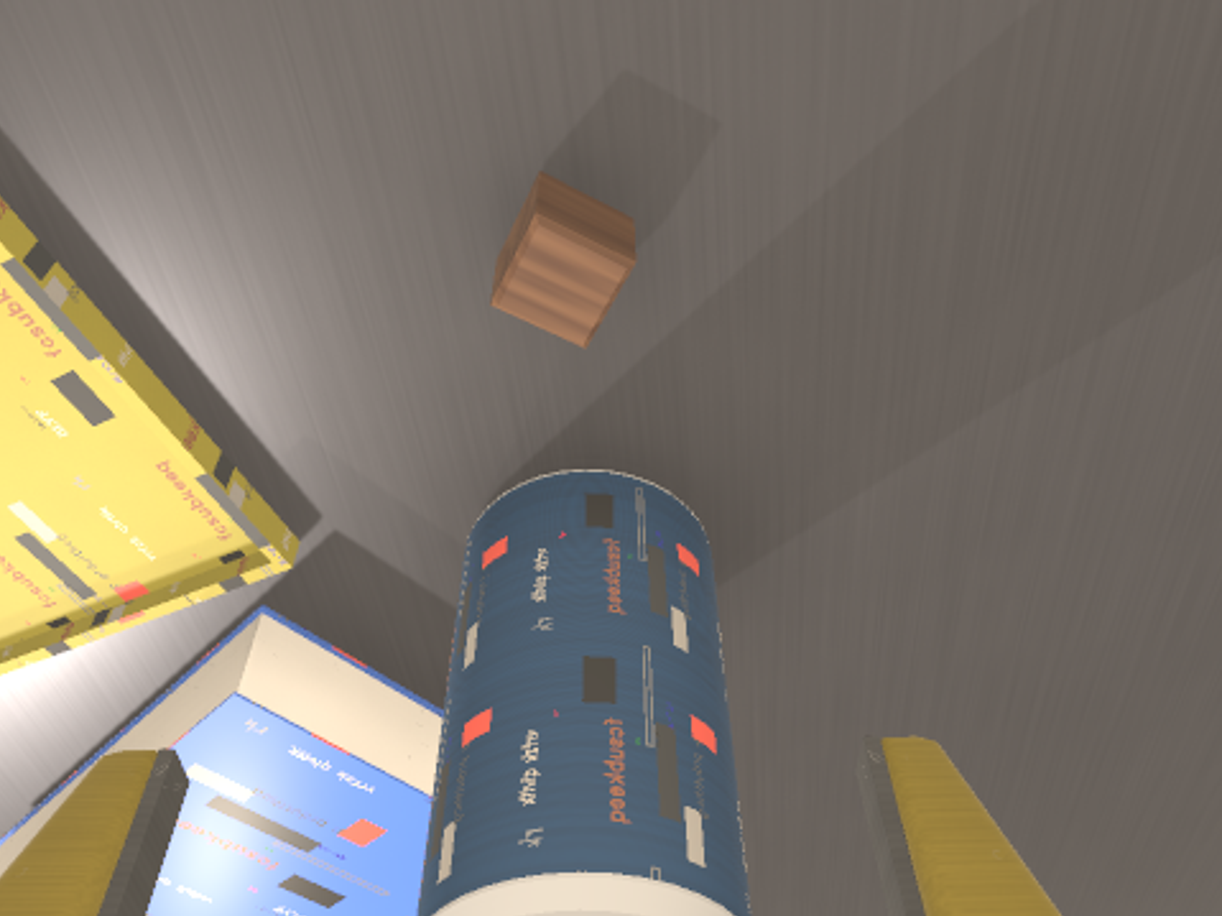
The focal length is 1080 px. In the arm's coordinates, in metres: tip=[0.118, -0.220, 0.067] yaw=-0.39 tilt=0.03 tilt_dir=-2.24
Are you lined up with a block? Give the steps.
Block: at (565, 261)
Going straight down, the gripper lands at: (553, 258)
Offset right in the picture ≈ 0.002 m
Offset up in the picture ≈ -0.001 m
Picture right, in the arm's axes = (cos(yaw), sin(yaw)) = (cos(-0.39), sin(-0.39)) = (0.925, -0.380)
Picture up, in the arm's axes = (-sin(yaw), cos(yaw)) = (0.380, 0.925)
Move = offset right × picture right + offset up × picture up = 0.002 × (0.925, -0.380) + (-0.001) × (0.380, 0.925) = (0.001, -0.002) m
Target = tip + move = (0.118, -0.220) + (0.001, -0.002) = (0.119, -0.222) m
Length of the move = √(0.001² + (-0.002)²) = 0.002 m
Lined up (within 0.02 m)? 0.002 < 0.02, so yes
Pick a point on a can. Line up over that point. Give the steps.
Can: at (585, 776)
Going straight down, the gripper lands at: (553, 258)
Offset right in the picture ≈ 0.005 m
Offset up in the picture ≈ -0.064 m
Picture right, in the arm's axes = (cos(yaw), sin(yaw)) = (cos(-0.39), sin(-0.39)) = (0.925, -0.380)
Picture up, in the arm's axes = (-sin(yaw), cos(yaw)) = (0.380, 0.925)
Move = offset right × picture right + offset up × picture up = 0.005 × (0.925, -0.380) + (-0.064) × (0.380, 0.925) = (-0.020, -0.061) m
Target = tip + move = (0.118, -0.220) + (-0.020, -0.061) = (0.098, -0.281) m
Length of the move = √((-0.020)² + (-0.061)²) = 0.064 m
Lined up before moving (within 0.02 m)? 0.064 ≥ 0.02, so no
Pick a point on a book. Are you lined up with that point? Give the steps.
Book: at (276, 825)
Going straight down, the gripper lands at: (553, 258)
Offset right in the picture ≈ -0.091 m
Offset up in the picture ≈ -0.174 m
Picture right, in the arm's axes = (cos(yaw), sin(yaw)) = (cos(-0.39), sin(-0.39)) = (0.925, -0.380)
Picture up, in the arm's axes = (-sin(yaw), cos(yaw)) = (0.380, 0.925)
Move = offset right × picture right + offset up × picture up = -0.091 × (0.925, -0.380) + (-0.174) × (0.380, 0.925) = (-0.150, -0.126) m
Target = tip + move = (0.118, -0.220) + (-0.150, -0.126) = (-0.032, -0.346) m
Length of the move = √((-0.150)² + (-0.126)²) = 0.196 m
Lined up (within 0.02 m)? 0.196 ≥ 0.02, so no
